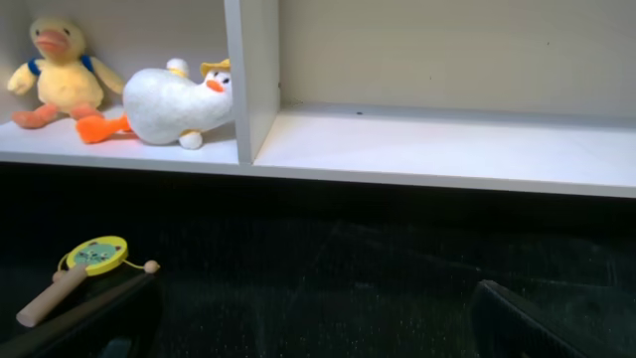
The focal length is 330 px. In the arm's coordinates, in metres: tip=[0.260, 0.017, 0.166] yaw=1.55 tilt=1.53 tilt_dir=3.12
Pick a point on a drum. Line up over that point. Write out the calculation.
Drum: pixel (84, 264)
Going straight down, the gripper lands: below the image
Offset right in the image ≈ -0.214 m
Offset up in the image ≈ 0.142 m
Image right, in the arm's axes = (cos(yaw), sin(yaw)) = (cos(1.55), sin(1.55)) = (0.021, 1.000)
Image up, in the arm's axes = (-sin(yaw), cos(yaw)) = (-1.000, 0.021)
Move = offset right * image right + offset up * image up = -0.214 * (0.021, 1.000) + 0.142 * (-1.000, 0.021) = (-0.146, -0.211) m
Target = tip + move = (0.260, 0.017) + (-0.146, -0.211) = (0.114, -0.194) m
Distance to move = sqrt((-0.146)^2 + (-0.211)^2) = 0.257 m
Already lined up (within 0.02 m)? 0.257 >= 0.02, so no
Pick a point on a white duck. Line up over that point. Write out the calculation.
White duck: pixel (179, 104)
Going straight down, the gripper lands: below the image
Offset right in the image ≈ -0.136 m
Offset up in the image ≈ 0.234 m
Image right, in the arm's axes = (cos(yaw), sin(yaw)) = (cos(1.55), sin(1.55)) = (0.021, 1.000)
Image up, in the arm's axes = (-sin(yaw), cos(yaw)) = (-1.000, 0.021)
Move = offset right * image right + offset up * image up = -0.136 * (0.021, 1.000) + 0.234 * (-1.000, 0.021) = (-0.237, -0.131) m
Target = tip + move = (0.260, 0.017) + (-0.237, -0.131) = (0.023, -0.114) m
Distance to move = sqrt((-0.237)^2 + (-0.131)^2) = 0.271 m
Already lined up (within 0.02 m)? 0.271 >= 0.02, so no
